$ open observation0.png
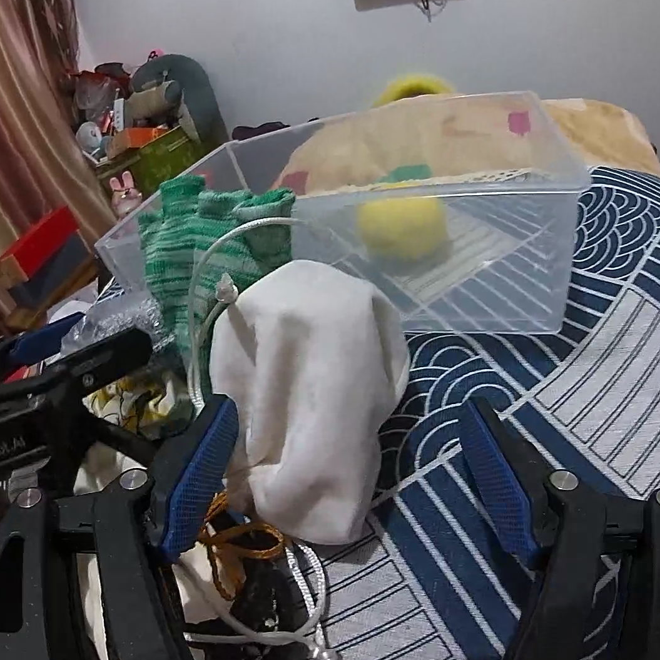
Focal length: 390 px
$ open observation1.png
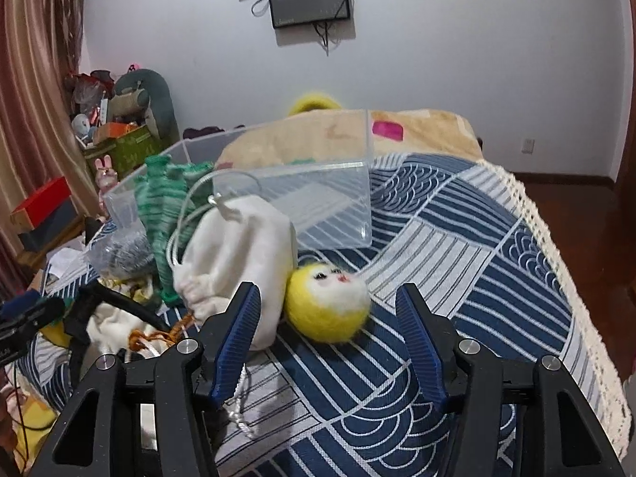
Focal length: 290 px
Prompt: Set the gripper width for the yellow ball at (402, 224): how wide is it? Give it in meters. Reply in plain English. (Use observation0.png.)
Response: About 0.032 m across.

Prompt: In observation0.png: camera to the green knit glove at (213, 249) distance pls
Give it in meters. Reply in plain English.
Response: Close to 0.127 m.

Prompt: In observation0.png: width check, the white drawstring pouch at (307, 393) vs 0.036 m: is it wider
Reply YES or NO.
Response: YES

